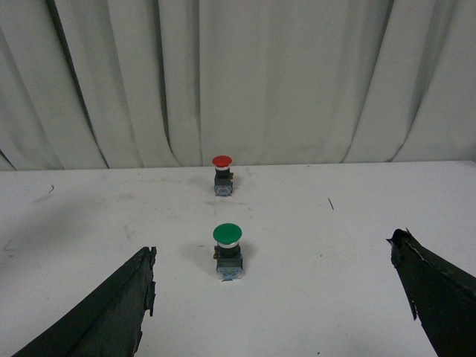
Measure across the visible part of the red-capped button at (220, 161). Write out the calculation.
True size ≈ 3.7 cm
Edges: (212, 161), (231, 161)
Apparent size = 231 − 212 = 19 px
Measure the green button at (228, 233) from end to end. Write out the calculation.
True size ≈ 3.7 cm
Edges: (213, 233), (241, 233)
Apparent size = 241 − 213 = 28 px
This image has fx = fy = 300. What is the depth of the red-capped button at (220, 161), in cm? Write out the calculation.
Distance = focal length × true size ÷ apparent size = 300 × 3.7 ÷ 19 = 58.4 cm
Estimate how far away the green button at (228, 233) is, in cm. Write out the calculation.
Distance = focal length × true size ÷ apparent size = 300 × 3.7 ÷ 28 = 39.6 cm
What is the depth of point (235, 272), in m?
0.405
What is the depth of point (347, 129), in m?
0.639
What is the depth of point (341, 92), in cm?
59.2
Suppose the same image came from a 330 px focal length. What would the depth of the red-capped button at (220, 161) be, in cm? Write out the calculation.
Distance = focal length × true size ÷ apparent size = 330 × 3.7 ÷ 19 = 64.3 cm
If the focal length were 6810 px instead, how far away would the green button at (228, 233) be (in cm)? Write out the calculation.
Distance = focal length × true size ÷ apparent size = 6810 × 3.7 ÷ 28 = 899.9 cm
